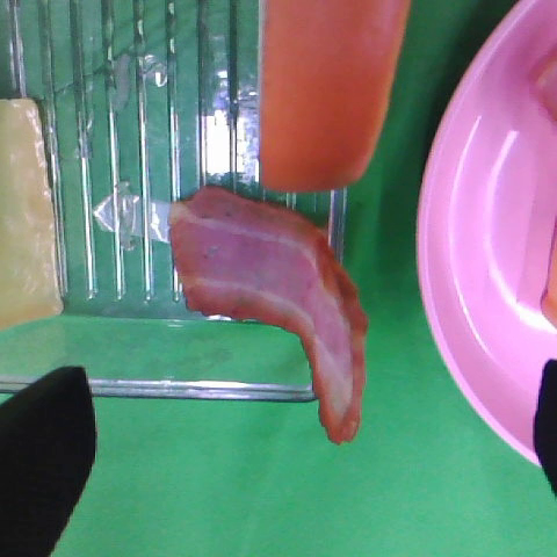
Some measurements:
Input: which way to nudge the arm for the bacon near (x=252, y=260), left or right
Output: left
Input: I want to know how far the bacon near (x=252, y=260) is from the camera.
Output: 21.8 centimetres
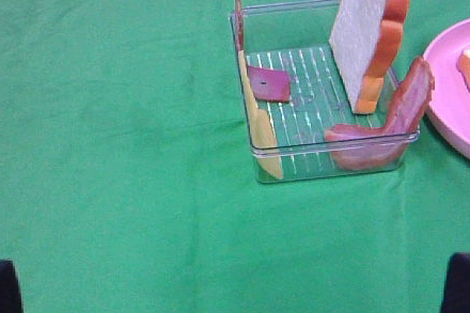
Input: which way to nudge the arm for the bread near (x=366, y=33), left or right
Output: right
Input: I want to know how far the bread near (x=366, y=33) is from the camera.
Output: 44.8 centimetres
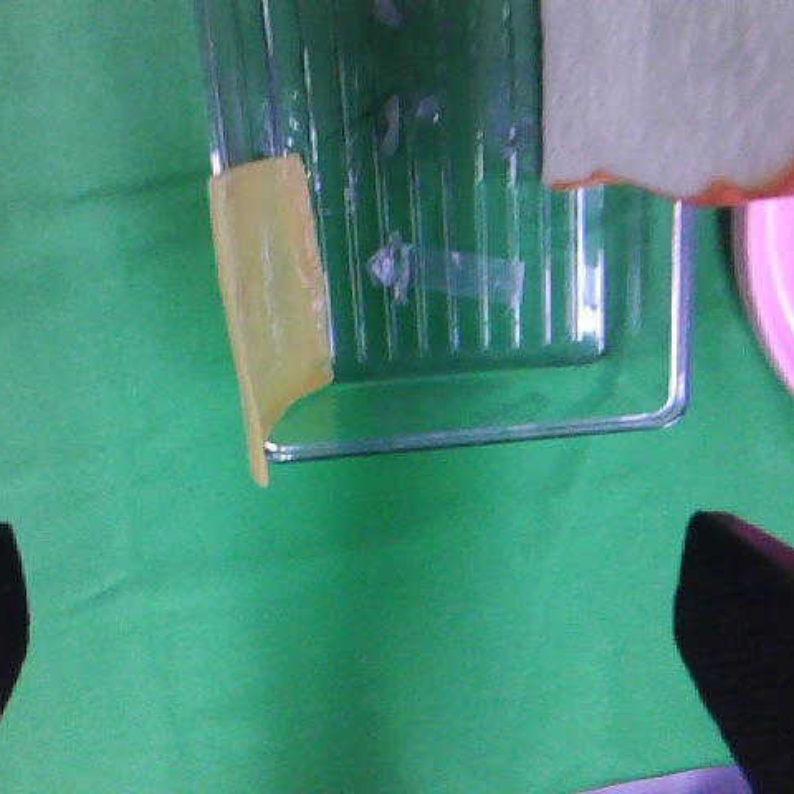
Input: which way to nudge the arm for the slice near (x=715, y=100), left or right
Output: right
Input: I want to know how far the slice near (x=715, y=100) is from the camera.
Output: 17.7 centimetres
